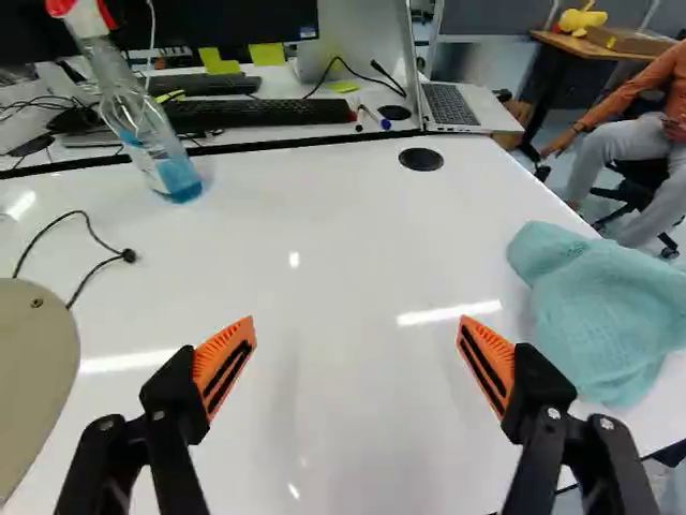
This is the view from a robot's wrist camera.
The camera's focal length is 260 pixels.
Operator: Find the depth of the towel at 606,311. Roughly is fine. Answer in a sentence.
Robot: The towel at 606,311 has a depth from the camera of 23cm.
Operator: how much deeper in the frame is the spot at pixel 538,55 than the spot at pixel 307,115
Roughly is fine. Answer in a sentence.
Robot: Compared with the spot at pixel 307,115, the spot at pixel 538,55 is farther from the lens by 166cm.
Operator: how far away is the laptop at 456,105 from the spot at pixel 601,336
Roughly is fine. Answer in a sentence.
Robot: The straight-line distance between the spot at pixel 601,336 and the laptop at 456,105 is 63cm.
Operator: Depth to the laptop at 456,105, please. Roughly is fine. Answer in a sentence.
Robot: Along the camera's viewing axis, the laptop at 456,105 is 65cm out.
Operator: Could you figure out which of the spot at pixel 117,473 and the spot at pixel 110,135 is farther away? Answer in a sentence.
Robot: Measured from the camera, the farther of the spot at pixel 117,473 and the spot at pixel 110,135 is the spot at pixel 110,135.
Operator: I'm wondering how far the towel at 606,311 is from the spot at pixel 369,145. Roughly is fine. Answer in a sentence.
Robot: Between the spot at pixel 369,145 and the towel at 606,311, the distance is 48cm.
